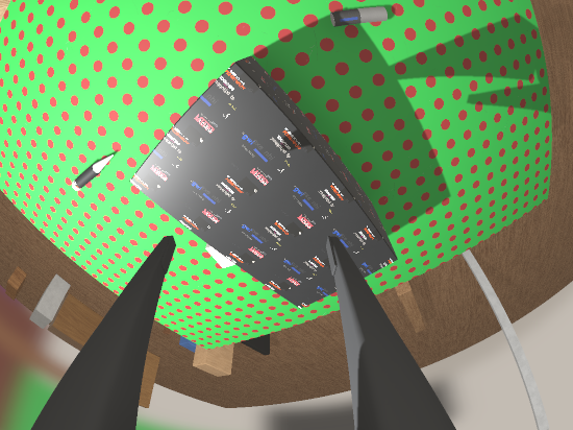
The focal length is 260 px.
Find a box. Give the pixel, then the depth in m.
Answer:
(264,187), 0.180 m

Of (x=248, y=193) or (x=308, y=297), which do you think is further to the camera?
(x=308, y=297)

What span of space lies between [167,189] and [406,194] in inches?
10.63

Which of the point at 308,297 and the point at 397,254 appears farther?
the point at 397,254

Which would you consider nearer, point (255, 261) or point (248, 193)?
point (248, 193)

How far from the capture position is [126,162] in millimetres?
263

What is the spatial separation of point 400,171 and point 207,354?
1.362 metres

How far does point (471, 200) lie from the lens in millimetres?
310

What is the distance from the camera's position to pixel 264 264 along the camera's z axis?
0.748 feet

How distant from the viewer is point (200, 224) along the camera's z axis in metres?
0.199

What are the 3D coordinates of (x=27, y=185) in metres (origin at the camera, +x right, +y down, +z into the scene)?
(-0.408, -0.052, 0.264)

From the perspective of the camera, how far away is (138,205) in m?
0.300

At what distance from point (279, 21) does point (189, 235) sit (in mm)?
278

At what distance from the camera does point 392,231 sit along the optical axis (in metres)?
0.339

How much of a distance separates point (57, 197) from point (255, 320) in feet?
1.346

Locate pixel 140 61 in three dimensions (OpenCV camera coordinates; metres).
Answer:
(-0.142, -0.153, 0.197)

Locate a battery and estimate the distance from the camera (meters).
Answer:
(358, 16), 0.173 meters

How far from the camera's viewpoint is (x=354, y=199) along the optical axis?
189mm

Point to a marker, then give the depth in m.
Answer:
(90, 173), 0.250 m

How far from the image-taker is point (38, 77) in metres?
0.178
